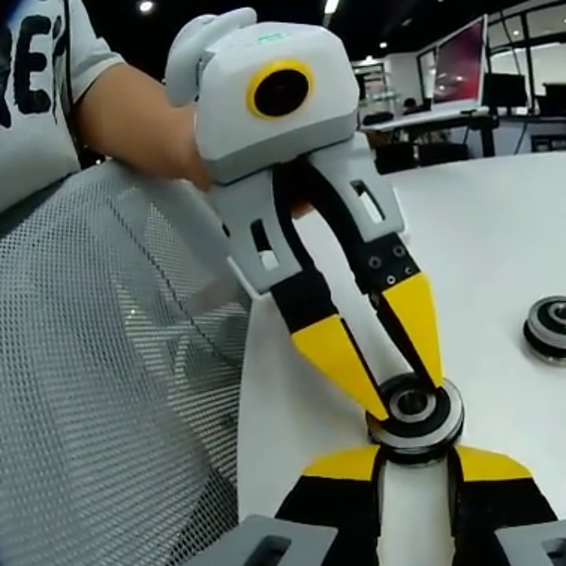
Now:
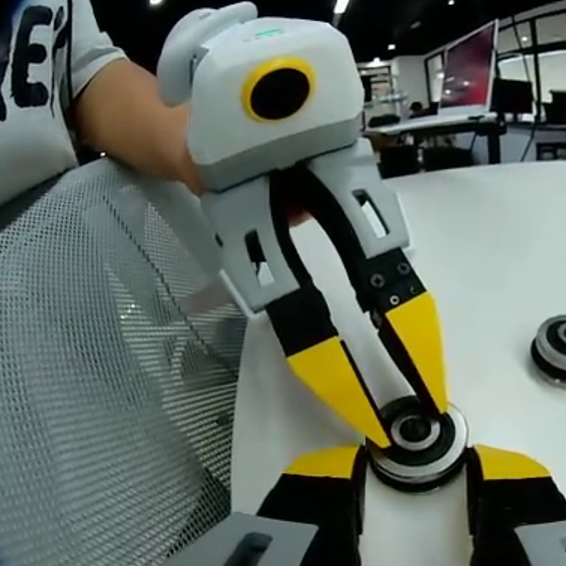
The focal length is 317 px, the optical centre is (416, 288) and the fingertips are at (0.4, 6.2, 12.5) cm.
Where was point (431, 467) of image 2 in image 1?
[427, 439]
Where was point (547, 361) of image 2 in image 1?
[539, 339]
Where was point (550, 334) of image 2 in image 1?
[541, 314]
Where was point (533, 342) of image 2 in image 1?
[526, 321]
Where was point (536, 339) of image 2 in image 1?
[528, 318]
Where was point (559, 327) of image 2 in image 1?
[549, 307]
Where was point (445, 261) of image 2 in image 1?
[440, 248]
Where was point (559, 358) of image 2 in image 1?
[550, 336]
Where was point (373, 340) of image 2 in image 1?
[372, 319]
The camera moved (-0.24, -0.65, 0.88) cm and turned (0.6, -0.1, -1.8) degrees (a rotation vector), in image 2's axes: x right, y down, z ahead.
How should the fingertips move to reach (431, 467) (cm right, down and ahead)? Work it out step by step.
Match in image 1: (427, 439)
Lens distortion: too large to triangulate
Depth: about 10.4 cm
Right of the camera: about 0.5 cm
Down from the camera: about 6.6 cm
From the fingertips = (right, down, depth) - fingertips = (0.5, 6.6, 10.4) - (0.4, 6.2, 12.5) = (0.1, 0.4, -2.1) cm
Between the fingers? yes
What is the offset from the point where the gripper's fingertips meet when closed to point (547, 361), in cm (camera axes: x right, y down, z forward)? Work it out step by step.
Match in image 1: (539, 339)
Lens distortion: too large to triangulate
Depth: about 14.7 cm
Right of the camera: about 6.6 cm
Down from the camera: about 3.7 cm
From the fingertips = (right, down, depth) - fingertips = (6.6, 3.7, 14.7) - (0.4, 6.2, 12.5) = (6.2, -2.5, 2.2) cm
Between the fingers? no
